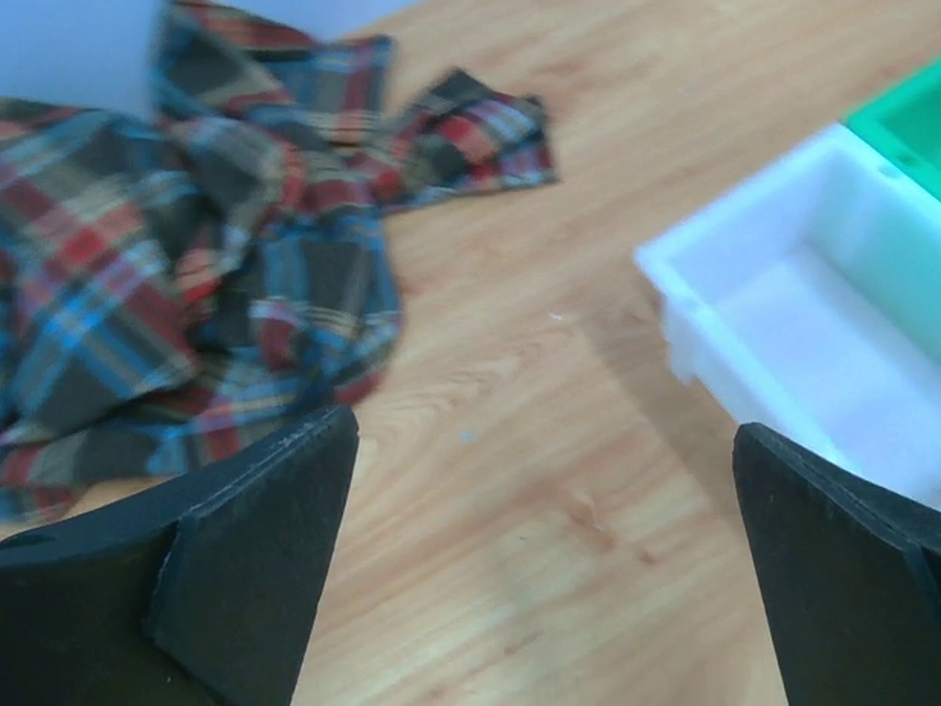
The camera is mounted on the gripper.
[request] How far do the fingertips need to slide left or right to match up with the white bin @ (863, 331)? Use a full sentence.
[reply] The left/right displacement of the white bin relative to the tool tip is 16.4 centimeters to the right.
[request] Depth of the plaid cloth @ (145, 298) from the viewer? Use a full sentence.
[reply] The plaid cloth has a depth from the camera of 35.0 centimeters.
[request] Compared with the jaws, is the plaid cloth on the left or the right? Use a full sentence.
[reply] To center on the plaid cloth, the arm must translate left.
